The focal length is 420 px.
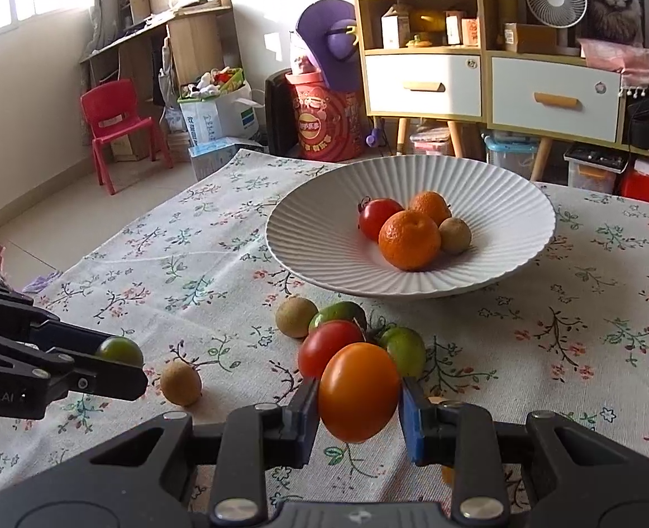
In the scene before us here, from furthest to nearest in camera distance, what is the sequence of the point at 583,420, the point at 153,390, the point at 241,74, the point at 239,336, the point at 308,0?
the point at 241,74 > the point at 308,0 > the point at 239,336 > the point at 153,390 > the point at 583,420

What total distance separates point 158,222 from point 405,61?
964mm

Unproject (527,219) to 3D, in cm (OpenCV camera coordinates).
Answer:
(14.6, -3.4, 27.5)

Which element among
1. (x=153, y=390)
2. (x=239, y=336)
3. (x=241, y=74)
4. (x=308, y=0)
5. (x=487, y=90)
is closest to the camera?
(x=153, y=390)

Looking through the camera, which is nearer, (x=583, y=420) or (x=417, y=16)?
(x=583, y=420)

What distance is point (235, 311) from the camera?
298 millimetres

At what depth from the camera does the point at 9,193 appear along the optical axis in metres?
1.869

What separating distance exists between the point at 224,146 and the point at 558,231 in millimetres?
1412

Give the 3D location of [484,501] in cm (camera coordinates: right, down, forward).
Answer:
(2.5, 3.7, 5.4)

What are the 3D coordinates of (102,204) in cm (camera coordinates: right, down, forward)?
(-98.5, -27.2, 164.6)

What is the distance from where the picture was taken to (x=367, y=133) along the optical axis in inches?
60.06

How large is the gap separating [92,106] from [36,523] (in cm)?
220.1

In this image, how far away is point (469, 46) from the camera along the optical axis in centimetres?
106.9

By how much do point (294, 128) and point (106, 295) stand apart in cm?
133.7

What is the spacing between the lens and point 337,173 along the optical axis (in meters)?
0.376

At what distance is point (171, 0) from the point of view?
6.103 feet

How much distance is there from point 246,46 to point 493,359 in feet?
6.280

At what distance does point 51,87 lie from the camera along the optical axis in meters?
1.912

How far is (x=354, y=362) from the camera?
0.133 metres

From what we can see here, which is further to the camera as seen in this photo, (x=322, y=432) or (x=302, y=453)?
(x=322, y=432)

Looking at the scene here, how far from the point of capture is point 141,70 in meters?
1.922

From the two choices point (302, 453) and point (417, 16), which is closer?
point (302, 453)

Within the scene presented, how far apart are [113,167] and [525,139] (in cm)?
213.4
